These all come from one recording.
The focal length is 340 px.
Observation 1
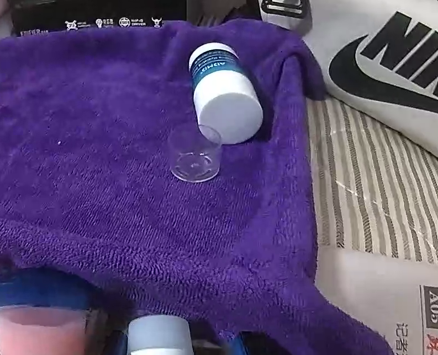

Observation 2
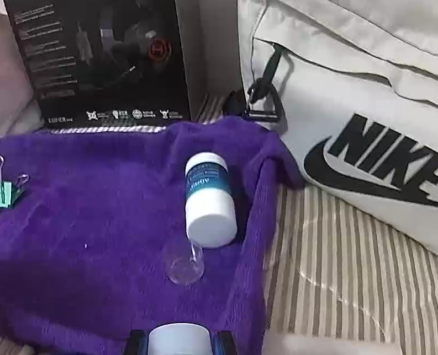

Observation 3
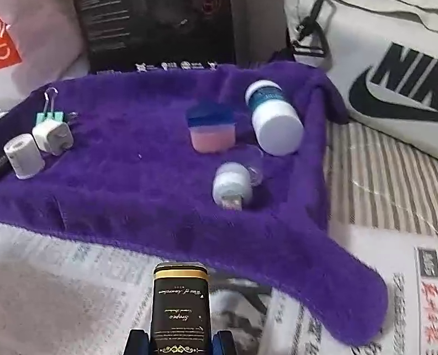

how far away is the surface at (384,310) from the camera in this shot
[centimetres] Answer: 13.2 centimeters
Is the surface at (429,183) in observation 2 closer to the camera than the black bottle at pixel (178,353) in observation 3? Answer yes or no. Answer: no
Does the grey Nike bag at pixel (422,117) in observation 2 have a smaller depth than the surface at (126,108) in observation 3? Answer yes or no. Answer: yes
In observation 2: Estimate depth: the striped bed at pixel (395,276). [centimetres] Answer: 22.4 centimeters
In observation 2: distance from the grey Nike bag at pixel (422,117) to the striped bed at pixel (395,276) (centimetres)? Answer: 11.8 centimeters
